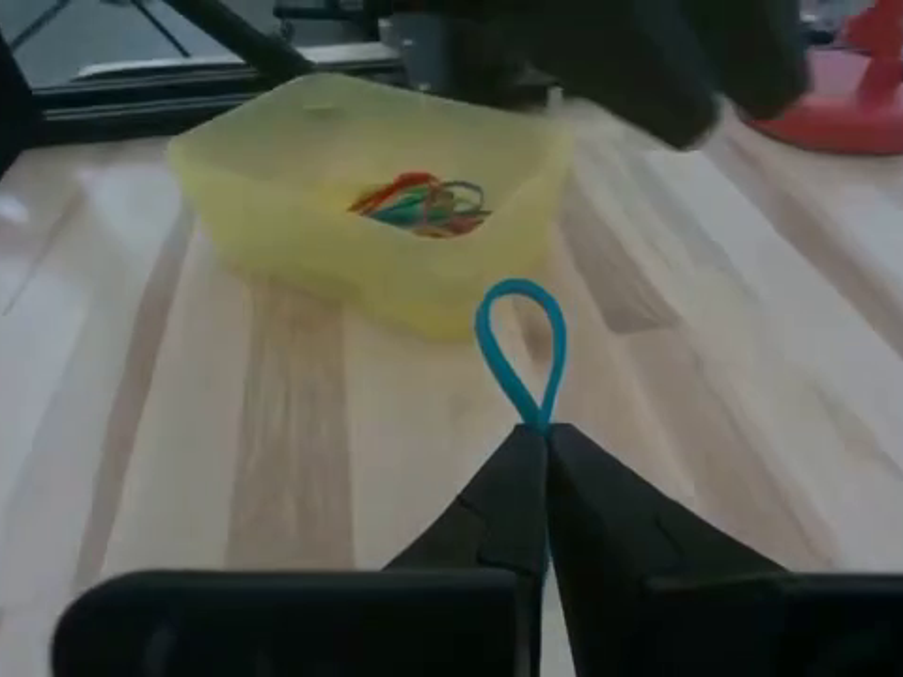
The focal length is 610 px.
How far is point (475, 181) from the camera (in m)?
0.36
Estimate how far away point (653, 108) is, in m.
0.10
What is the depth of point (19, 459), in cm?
25.2
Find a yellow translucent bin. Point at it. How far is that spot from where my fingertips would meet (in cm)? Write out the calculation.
Where the fingertips would meet: pixel (546, 446), depth ≈ 10.9 cm
Yellow translucent bin: pixel (277, 166), depth ≈ 37.1 cm
Forward = object depth − fingertip depth = 37.1 − 10.9 = 26.2 cm
Right of the fingertips ≈ -13.8 cm
Down from the fingertips ≈ -12.6 cm
Distance = √(forward² + right² + down²) = √(26.2² + (-13.8)² + (-12.6)²) = 32.2 cm
